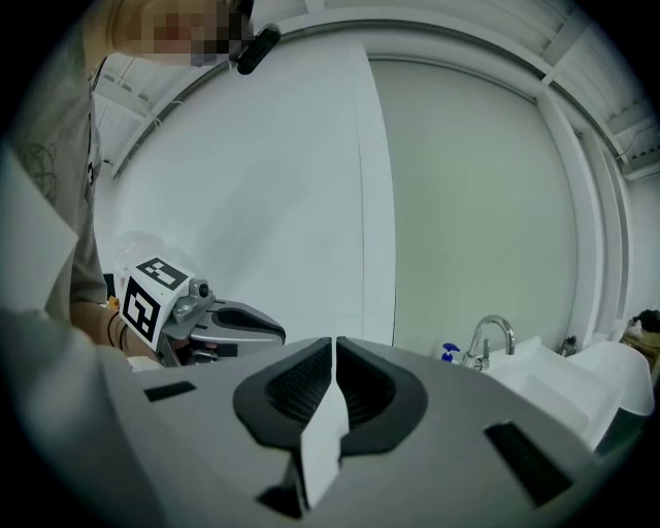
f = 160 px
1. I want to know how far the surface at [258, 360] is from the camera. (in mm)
64
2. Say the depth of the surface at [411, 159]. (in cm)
54.1
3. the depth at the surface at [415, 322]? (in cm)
54.8
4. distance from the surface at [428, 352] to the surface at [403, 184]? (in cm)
69.6
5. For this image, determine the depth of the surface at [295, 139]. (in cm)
46.4
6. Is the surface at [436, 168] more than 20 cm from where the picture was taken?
Yes
